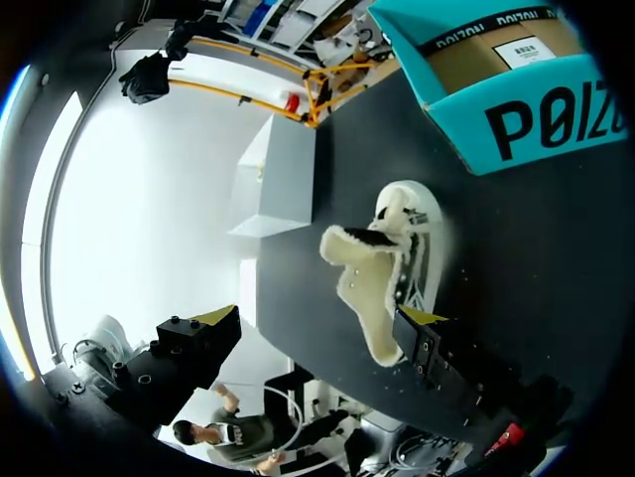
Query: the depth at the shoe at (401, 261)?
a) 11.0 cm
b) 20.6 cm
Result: b)
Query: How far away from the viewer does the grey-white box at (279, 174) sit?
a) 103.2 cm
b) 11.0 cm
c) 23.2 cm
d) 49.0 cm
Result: d)
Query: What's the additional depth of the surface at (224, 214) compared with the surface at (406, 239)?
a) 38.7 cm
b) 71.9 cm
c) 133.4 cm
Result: c)
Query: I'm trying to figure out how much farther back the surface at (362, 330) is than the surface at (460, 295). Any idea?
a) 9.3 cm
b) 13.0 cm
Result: b)
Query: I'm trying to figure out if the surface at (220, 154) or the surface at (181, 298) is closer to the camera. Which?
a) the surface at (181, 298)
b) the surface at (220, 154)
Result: a)
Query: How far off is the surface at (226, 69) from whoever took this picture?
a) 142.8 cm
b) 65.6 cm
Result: a)
